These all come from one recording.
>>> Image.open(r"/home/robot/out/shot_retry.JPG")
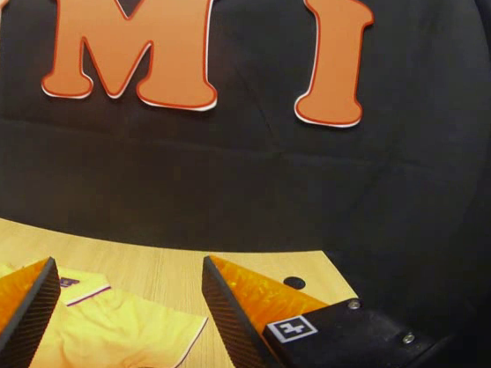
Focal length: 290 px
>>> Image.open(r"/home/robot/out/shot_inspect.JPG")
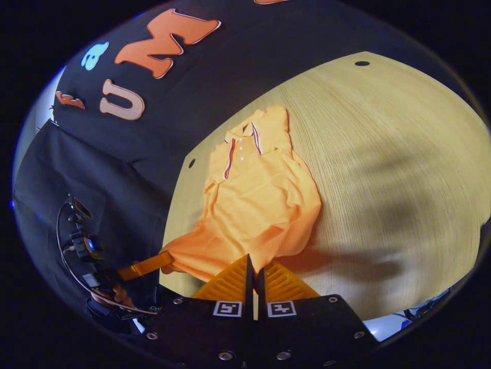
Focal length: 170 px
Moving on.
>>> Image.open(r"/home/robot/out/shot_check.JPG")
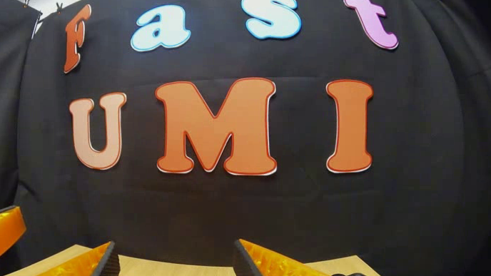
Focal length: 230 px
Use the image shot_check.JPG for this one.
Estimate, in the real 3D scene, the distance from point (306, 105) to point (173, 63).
18.1 in
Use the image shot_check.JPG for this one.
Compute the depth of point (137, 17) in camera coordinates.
28.2 in
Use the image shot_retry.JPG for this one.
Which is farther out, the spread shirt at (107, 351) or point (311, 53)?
point (311, 53)
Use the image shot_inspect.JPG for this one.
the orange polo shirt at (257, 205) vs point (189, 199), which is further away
point (189, 199)
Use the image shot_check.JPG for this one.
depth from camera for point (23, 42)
23.3 in
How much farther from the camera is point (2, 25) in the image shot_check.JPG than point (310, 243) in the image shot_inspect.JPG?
9.4 in
